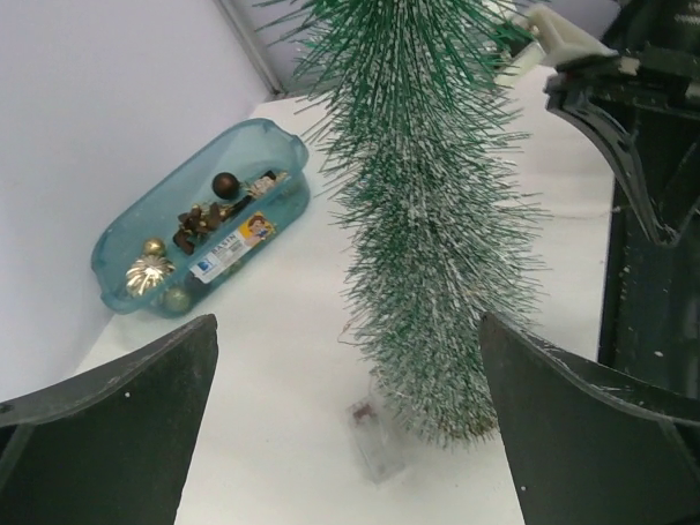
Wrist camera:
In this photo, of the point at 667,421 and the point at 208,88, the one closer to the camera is the point at 667,421.
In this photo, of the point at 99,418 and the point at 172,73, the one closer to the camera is the point at 99,418.
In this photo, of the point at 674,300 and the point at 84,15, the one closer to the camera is the point at 674,300.
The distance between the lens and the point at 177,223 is 80.5 centimeters.
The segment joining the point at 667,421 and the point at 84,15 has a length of 88.5 centimeters.
